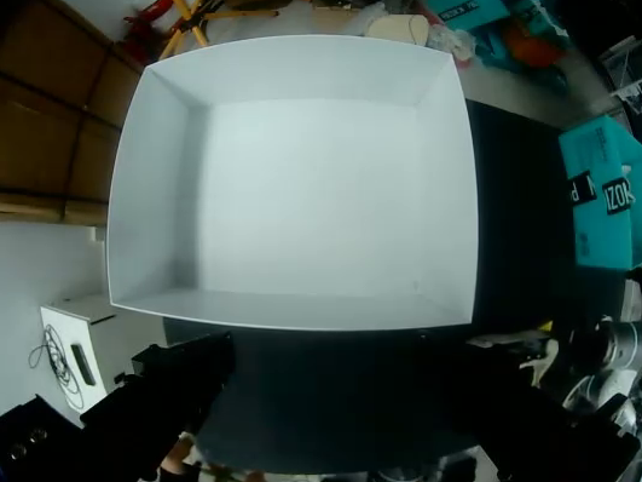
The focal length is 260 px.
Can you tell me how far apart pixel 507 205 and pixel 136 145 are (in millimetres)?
550

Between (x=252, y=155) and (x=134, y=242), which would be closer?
(x=134, y=242)

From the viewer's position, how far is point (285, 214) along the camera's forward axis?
34.5 cm

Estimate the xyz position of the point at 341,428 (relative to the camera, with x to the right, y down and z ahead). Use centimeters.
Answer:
(3.3, 30.8, 34.0)

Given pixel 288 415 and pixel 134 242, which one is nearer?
pixel 134 242

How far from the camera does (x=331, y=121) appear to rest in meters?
0.346

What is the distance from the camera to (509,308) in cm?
33.9

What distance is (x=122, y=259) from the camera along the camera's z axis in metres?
0.230

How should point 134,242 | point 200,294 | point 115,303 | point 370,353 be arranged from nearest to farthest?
1. point 115,303
2. point 134,242
3. point 200,294
4. point 370,353

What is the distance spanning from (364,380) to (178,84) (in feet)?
1.688

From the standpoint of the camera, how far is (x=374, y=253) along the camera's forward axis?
0.343 metres

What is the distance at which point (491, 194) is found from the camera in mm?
343

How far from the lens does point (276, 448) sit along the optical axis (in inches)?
13.40

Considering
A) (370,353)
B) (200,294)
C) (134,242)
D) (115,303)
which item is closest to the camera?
(115,303)

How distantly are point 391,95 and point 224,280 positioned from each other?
0.361 meters

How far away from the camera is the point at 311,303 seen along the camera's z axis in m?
0.295

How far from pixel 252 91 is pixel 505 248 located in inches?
18.39

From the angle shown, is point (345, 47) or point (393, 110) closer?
point (345, 47)

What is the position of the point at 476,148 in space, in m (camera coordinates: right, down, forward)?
(0.256, -0.154, 0.345)

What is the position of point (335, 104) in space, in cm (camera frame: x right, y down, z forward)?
(2.1, -20.5, 34.6)

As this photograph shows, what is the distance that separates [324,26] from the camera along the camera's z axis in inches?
41.34

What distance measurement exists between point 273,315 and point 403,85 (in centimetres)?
32.9

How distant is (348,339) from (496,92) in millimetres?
1628
